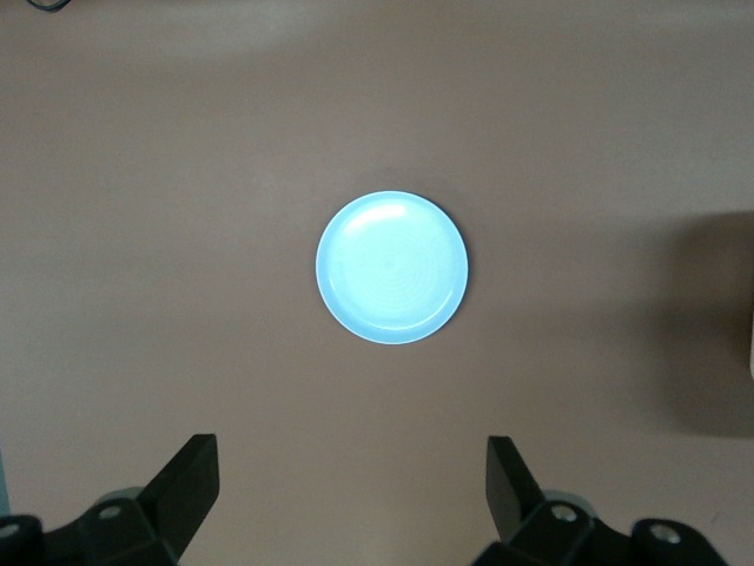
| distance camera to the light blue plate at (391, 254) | 56.0 centimeters |
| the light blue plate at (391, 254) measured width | 18.5 centimeters |
